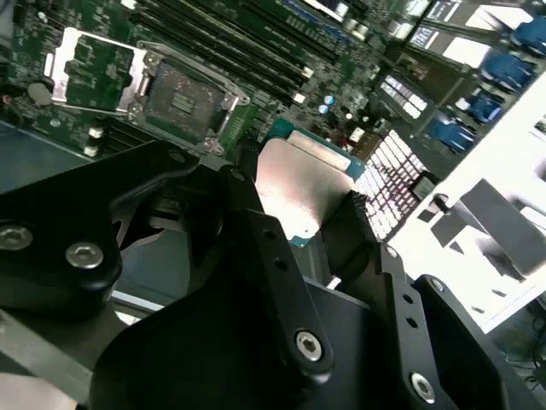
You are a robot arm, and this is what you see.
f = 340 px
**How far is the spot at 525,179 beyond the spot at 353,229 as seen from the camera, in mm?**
232 mm behind.

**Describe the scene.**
A black robotic gripper holds a shiny, silvery square part with a blue-green edge above the inside of a computer. A green circuit board with an empty socket and long black slots is at the top left. Blue connectors and a bright white surface are visible on the right.

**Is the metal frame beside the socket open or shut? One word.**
Open

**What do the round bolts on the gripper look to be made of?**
Silvery metal

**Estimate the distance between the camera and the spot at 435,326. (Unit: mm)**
It's roughly 100 mm from the lens.

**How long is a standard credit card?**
About 8.6 cm

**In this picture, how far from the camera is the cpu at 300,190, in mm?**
It's roughly 144 mm from the lens.

